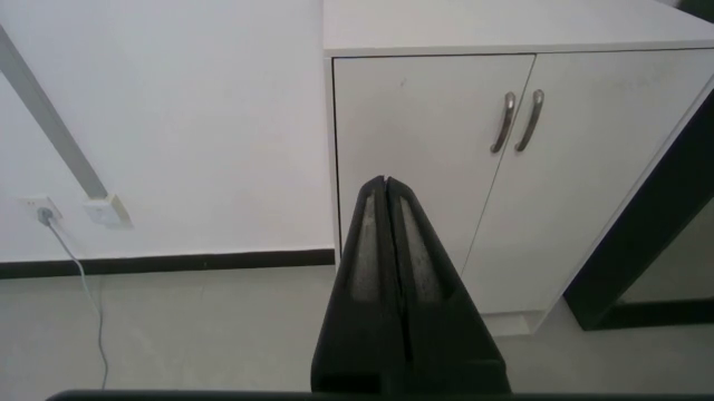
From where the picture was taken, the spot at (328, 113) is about 18 inches away.
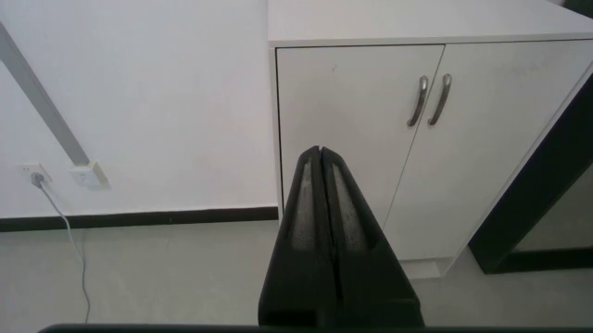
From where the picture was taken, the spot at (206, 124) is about 34 inches away.
